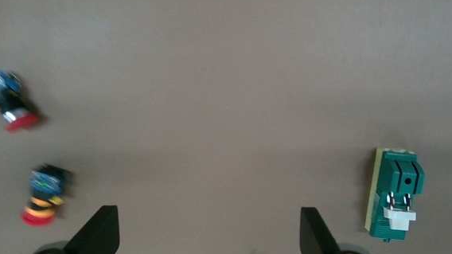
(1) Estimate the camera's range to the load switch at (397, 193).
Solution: 39.9 centimetres, roughly.
